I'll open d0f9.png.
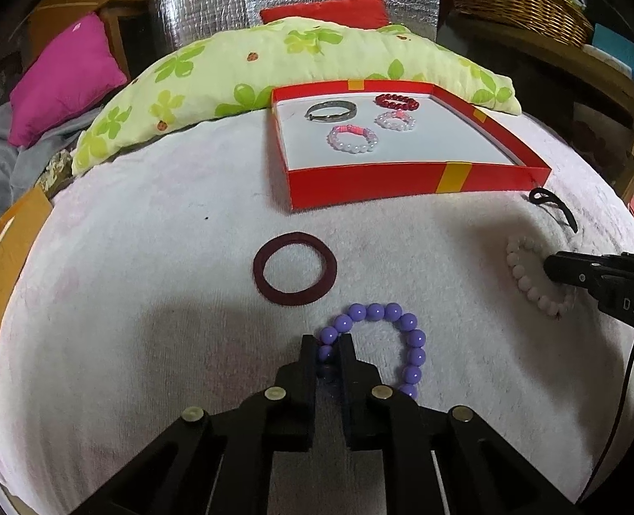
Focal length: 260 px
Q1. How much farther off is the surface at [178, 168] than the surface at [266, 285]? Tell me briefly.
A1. By about 10.7 centimeters.

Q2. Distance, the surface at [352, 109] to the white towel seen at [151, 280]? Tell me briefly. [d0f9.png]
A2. About 28.9 centimeters.

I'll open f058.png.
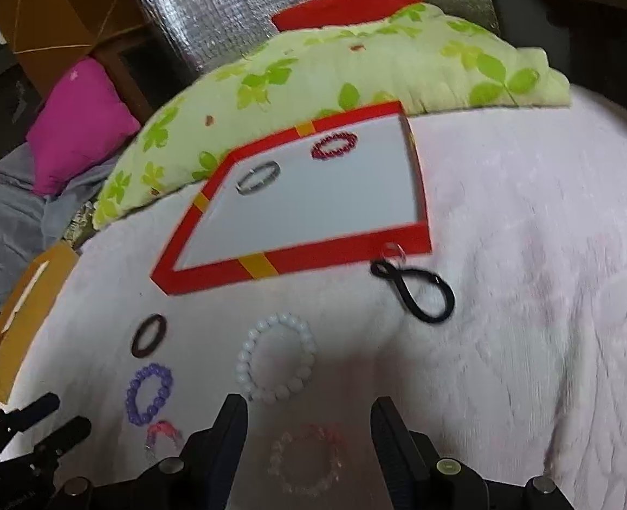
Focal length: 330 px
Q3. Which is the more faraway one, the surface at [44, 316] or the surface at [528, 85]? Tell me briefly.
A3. Farther: the surface at [44, 316]

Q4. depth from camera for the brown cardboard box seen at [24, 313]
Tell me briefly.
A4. About 45.7 centimeters from the camera.

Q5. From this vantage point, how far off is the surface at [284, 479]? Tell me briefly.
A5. Approximately 15.8 centimeters.

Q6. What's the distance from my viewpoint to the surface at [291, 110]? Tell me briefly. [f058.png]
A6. It's roughly 45.4 centimeters from the lens.

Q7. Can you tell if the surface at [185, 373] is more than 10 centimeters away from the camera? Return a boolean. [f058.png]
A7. True

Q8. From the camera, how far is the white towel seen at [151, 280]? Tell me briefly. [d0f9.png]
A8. 15.6 centimeters, roughly.

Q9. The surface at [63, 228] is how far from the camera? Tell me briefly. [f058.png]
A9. It's roughly 65.7 centimeters from the lens.

